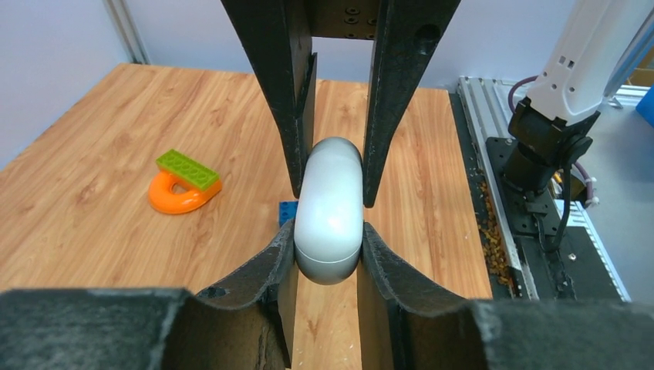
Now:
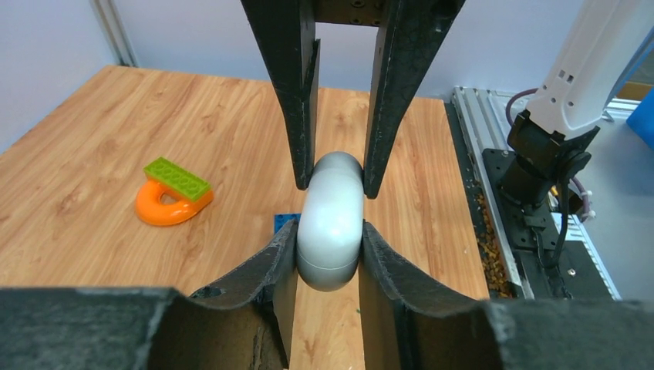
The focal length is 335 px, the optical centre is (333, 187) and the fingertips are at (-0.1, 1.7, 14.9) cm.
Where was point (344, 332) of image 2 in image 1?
[346, 313]
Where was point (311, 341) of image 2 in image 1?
[315, 321]
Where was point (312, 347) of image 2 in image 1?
[315, 326]
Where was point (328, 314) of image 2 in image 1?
[331, 296]
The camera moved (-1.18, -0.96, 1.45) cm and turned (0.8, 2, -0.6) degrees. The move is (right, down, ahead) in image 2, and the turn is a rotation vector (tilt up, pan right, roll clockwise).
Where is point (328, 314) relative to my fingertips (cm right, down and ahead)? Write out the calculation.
In image 1: (331, 296)
Lens distortion: small
With the camera's turn undone = (331, 296) rotated by (-0.8, -2, 0.6) degrees = (318, 301)
Shift in y = 301 - 314 = -13 px
Pixels from centre = 301 - 187 = 114 px
Depth = (focal length * move down - pixels from centre * move ahead) / shift = (335 * (-0.96) - 114 * 1.45) / (-13) = (-321.6 - 165.3) / (-13) = -486.9 / (-13) = 37.5 cm
Right of the camera = (x - centre x) * depth / focal length = (328 - 333) * 37.5 / 335 = -0.6 cm
Down from the camera = (y - centre y) * depth / focal length = (314 - 187) * 37.5 / 335 = 14.2 cm
From the fingertips = (right, down, depth) - fingertips = (-0.6, 14.2, 37.5) - (-0.1, 1.7, 14.9) = (-0.5, 12.5, 22.6) cm
Would the fingertips close on that exact spot? no
